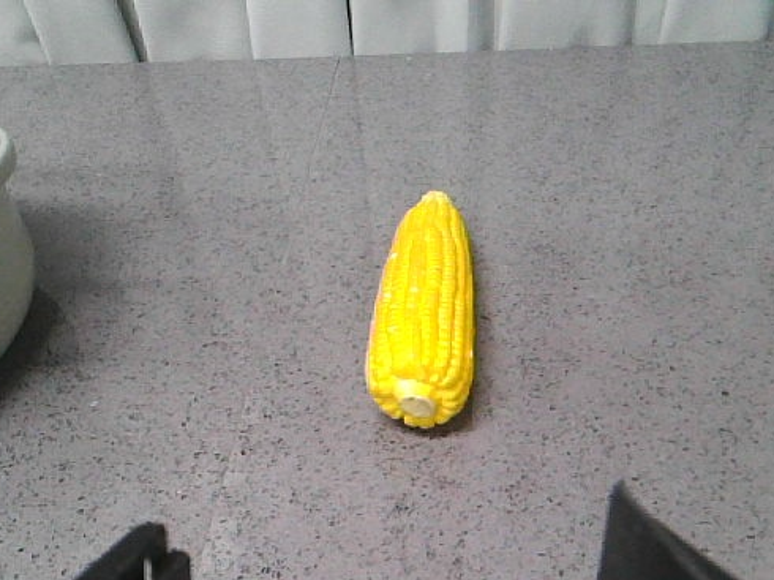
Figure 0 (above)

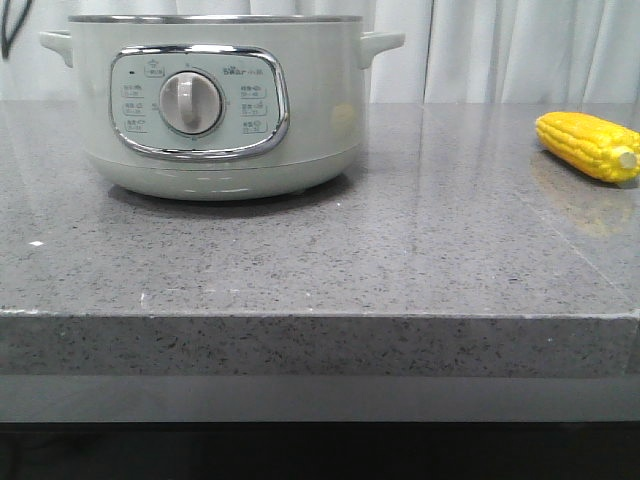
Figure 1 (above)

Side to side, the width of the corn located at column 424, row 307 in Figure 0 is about 0.051 m.
